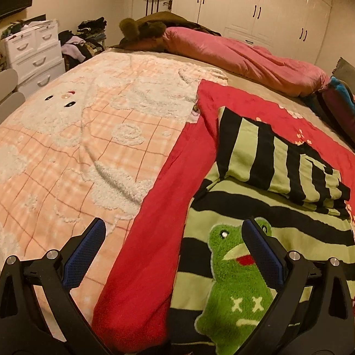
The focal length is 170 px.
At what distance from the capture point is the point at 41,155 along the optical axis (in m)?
0.251

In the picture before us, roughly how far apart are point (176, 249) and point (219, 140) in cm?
20.8

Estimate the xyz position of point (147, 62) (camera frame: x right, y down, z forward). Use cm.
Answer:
(-12.5, -48.9, 59.0)

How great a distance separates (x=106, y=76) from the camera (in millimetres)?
477

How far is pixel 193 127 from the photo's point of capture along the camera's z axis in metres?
0.335

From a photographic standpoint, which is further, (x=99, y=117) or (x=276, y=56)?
(x=276, y=56)

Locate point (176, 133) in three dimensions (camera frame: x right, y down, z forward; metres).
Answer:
(-0.001, -0.089, 0.334)

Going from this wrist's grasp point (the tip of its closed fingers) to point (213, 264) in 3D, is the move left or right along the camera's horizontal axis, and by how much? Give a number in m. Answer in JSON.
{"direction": "right", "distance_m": 0.046}

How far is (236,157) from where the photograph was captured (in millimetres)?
269

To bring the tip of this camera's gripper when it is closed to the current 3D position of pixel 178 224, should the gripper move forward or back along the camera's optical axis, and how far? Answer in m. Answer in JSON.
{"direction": "forward", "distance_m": 0.073}

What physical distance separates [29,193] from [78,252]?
0.239 metres

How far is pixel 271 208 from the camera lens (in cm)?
23.6

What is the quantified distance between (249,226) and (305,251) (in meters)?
0.210

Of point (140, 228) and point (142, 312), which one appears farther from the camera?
point (140, 228)

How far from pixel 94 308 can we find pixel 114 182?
0.597ft

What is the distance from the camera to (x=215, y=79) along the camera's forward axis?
22.37 inches

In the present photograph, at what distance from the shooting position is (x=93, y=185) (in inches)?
9.23

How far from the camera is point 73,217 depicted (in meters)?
0.199

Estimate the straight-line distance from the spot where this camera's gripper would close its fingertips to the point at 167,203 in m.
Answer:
0.087

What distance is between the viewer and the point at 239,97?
449mm

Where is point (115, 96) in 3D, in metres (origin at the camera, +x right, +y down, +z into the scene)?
(-0.167, -0.218, 0.394)

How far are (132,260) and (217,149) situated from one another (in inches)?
9.25

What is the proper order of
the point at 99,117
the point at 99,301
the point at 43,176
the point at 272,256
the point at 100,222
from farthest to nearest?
1. the point at 99,117
2. the point at 43,176
3. the point at 99,301
4. the point at 100,222
5. the point at 272,256

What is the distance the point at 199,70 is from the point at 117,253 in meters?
0.713

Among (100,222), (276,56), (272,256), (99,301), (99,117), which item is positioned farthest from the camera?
(276,56)

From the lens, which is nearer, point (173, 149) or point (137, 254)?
point (137, 254)

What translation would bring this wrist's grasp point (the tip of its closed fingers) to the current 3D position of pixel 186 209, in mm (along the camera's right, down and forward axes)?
(16, 10, 89)
